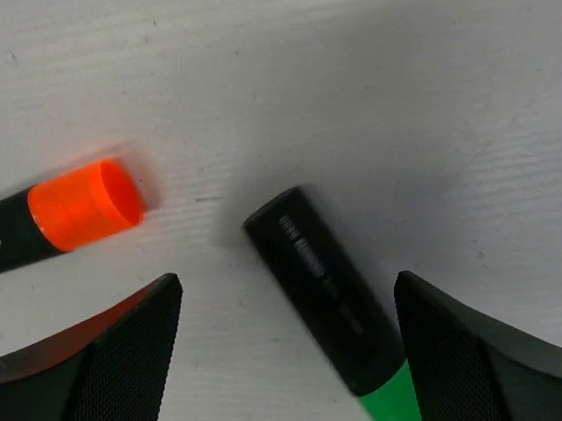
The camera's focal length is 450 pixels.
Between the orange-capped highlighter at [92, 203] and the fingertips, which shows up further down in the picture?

the fingertips

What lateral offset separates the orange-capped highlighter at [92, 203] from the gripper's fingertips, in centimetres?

left by 6.6 cm

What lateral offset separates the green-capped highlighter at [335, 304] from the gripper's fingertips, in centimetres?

right by 1.5 cm

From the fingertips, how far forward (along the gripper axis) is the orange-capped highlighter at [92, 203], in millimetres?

18 mm

